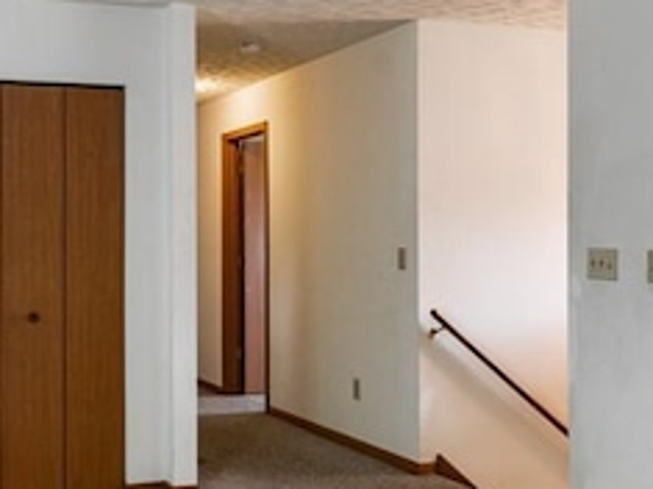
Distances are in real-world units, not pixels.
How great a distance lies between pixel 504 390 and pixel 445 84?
1704 millimetres

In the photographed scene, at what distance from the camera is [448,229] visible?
5.36 meters

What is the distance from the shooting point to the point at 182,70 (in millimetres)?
4637

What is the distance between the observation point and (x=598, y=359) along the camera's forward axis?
4.08 metres

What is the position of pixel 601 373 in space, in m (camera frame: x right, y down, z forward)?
(1.08, 0.51, 4.07)

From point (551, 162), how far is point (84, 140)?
2638 millimetres

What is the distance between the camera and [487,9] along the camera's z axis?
4.99 meters

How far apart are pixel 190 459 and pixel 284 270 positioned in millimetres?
2196

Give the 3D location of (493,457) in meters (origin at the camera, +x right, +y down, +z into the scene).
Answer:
(0.89, 1.16, 5.52)

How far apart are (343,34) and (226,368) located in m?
3.32

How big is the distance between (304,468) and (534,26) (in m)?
2.70

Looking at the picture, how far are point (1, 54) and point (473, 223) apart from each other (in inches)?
104

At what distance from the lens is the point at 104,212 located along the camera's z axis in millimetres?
4616

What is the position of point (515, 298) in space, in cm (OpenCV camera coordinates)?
(102, 30, 559)

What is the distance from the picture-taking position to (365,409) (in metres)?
5.74

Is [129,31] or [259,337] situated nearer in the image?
[129,31]

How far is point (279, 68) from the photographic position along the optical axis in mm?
6431

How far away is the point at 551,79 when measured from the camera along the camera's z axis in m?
5.66

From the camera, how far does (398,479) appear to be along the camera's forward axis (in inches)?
202
